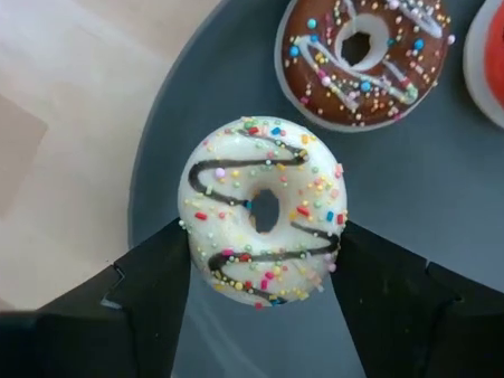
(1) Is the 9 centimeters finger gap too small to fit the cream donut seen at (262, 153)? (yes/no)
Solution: no
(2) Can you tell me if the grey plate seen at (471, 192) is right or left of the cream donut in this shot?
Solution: right
